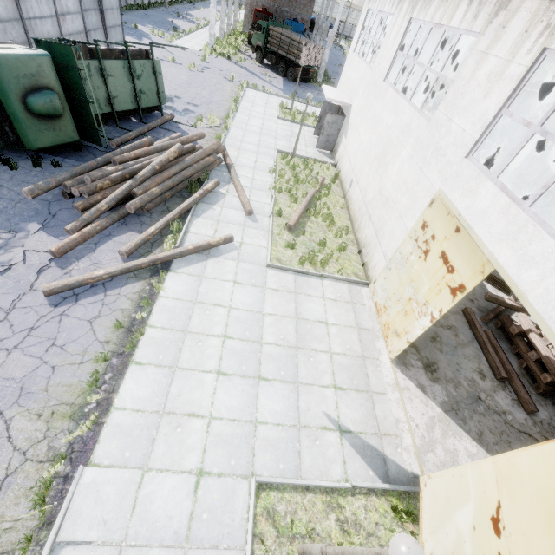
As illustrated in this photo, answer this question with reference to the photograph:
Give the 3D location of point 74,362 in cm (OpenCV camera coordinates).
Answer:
(-448, 188, 611)

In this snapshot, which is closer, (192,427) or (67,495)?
(67,495)

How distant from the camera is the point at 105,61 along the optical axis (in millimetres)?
12453

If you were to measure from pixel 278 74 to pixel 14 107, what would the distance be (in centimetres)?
2907

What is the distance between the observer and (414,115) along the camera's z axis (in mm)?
9164

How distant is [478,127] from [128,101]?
15.3 metres

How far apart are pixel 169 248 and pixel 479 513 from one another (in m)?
9.45

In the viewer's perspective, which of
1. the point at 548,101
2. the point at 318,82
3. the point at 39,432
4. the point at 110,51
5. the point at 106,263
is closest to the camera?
the point at 39,432

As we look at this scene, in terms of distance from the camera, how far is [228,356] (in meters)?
7.05

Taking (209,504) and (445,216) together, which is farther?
(445,216)

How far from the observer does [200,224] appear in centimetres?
1034

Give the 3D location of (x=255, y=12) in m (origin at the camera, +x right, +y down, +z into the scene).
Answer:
(-3.31, -39.68, 41.56)

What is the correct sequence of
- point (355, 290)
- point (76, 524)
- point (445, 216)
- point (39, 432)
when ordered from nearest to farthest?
1. point (76, 524)
2. point (39, 432)
3. point (445, 216)
4. point (355, 290)

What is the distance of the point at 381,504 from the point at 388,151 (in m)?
10.8

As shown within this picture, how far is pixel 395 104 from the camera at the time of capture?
10.6 m

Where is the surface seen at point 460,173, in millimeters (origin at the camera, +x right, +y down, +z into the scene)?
(4384, -2477, 6633)

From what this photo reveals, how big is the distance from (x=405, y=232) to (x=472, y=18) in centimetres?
564

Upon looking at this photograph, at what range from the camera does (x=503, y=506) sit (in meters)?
4.11

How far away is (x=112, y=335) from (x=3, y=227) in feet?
16.7

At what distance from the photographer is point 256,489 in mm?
5352

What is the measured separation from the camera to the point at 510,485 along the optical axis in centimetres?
415

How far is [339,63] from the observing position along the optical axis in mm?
48562

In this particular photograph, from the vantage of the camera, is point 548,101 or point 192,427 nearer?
point 192,427
